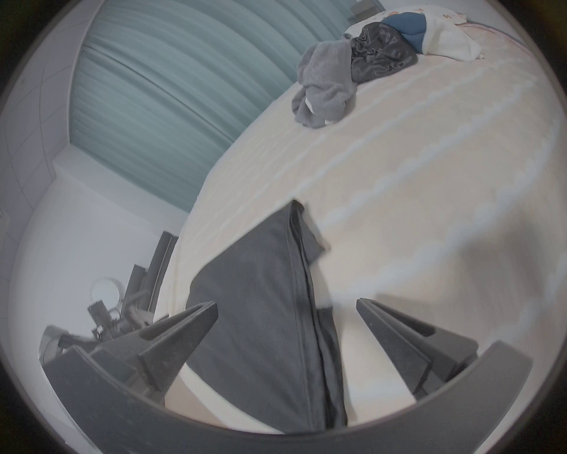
Tell me how far into the scene point x=404, y=195 sits, measured from the camera. [cm] Round it. Don't use digits.
=> Eleven centimetres.
Find the depth of point x=379, y=110. [cm] Round it. Don't use digits.
=> Seventeen centimetres.
What's the depth to point x=161, y=136 in cm? Round it. Don't use digits.
=> One hundred twenty-six centimetres.
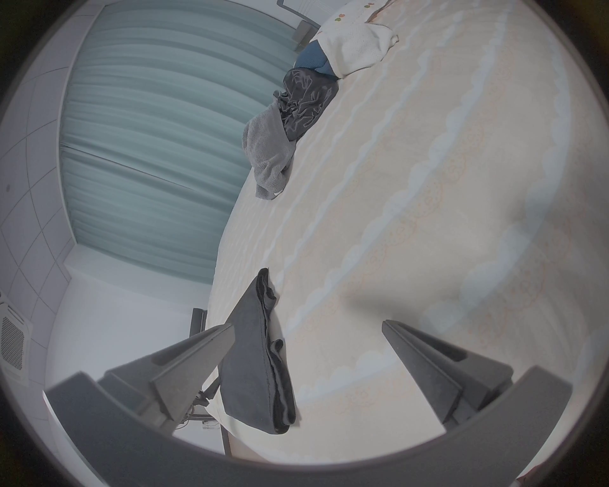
Tell me how far into the scene point x=297, y=313 sits, measured from the camera. [cm] Round it. Don't use digits.
=> Eighteen centimetres.
Find the depth of point x=387, y=219. [cm] Round it. Don't use digits.
=> Twelve centimetres.
What's the depth to point x=274, y=195 in cm? Round it. Don't use digits.
=> Thirty-five centimetres.
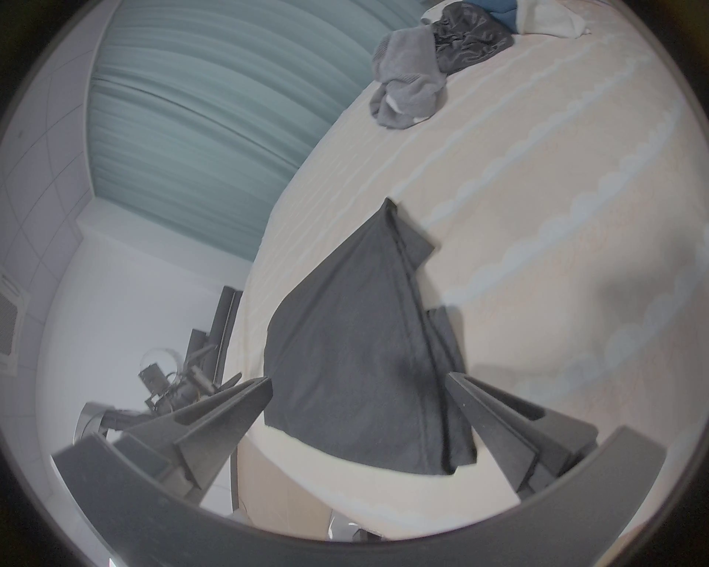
Tell me how far into the scene point x=352, y=285 sits, measured from the camera. [cm] Round it. Don't use digits.
=> Twenty centimetres.
Find the depth of point x=290, y=456. [cm] Round it. Don't use digits.
=> Twenty centimetres.
What's the depth to point x=339, y=151 in cm? Round it. Don't use digits.
=> Forty-nine centimetres.
